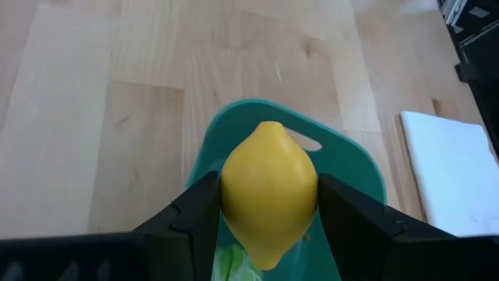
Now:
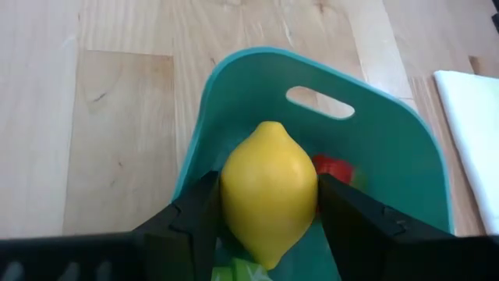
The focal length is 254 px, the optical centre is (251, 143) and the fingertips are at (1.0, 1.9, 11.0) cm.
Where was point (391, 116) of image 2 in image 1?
[348, 152]
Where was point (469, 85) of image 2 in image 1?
[429, 124]
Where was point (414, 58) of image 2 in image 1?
[385, 99]
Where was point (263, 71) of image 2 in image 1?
[253, 114]
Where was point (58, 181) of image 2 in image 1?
[86, 185]
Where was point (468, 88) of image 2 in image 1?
[428, 127]
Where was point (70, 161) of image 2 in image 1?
[97, 170]
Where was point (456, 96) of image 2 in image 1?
[417, 133]
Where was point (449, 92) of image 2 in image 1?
[412, 129]
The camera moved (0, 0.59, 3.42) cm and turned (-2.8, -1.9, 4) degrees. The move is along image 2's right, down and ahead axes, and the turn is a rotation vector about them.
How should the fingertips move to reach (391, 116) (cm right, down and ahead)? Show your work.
Same point in image 1: (348, 152)
Lens distortion: small
Corrected for the turn = (348, 152) rotated by (2.8, 1.9, -4) degrees = (358, 132)
Disparity in x = 358 - 391 = -33 px
Pixels from centre = 358 - 251 = 107 px
Depth = (focal length * move right - pixels from centre * move ahead) / disparity = (254 * 0 - 107 * 3.42) / (-33) = (0 - 365.94) / (-33) = -365.94 / (-33) = 11.1 cm
Right of the camera = (x - centre x) * depth / focal length = (391 - 251) * 11.1 / 254 = 6.1 cm
Down from the camera = (y - centre y) * depth / focal length = (116 - 143) * 11.1 / 254 = -1.2 cm
From the fingertips = (right, down, depth) - fingertips = (6.1, -1.2, 11.1) - (1.0, 1.9, 11.0) = (5.1, -3.1, 0.1) cm
Between the fingers? no
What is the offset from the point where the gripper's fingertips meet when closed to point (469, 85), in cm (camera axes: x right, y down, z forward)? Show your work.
Same point in image 1: (429, 124)
Lens distortion: small
Corrected for the turn = (429, 124) rotated by (2.8, 1.9, -4) degrees = (441, 98)
Disparity in x = 441 - 469 = -28 px
Pixels from centre = 441 - 251 = 190 px
Depth = (focal length * move right - pixels from centre * move ahead) / disparity = (254 * 0 - 190 * 3.42) / (-28) = (0 - 649.8) / (-28) = -649.8 / (-28) = 23.2 cm
Right of the camera ~ 20.3 cm
Down from the camera ~ -5.4 cm
From the fingertips = (right, down, depth) - fingertips = (20.3, -5.4, 23.2) - (1.0, 1.9, 11.0) = (19.3, -7.3, 12.2) cm
Between the fingers? no
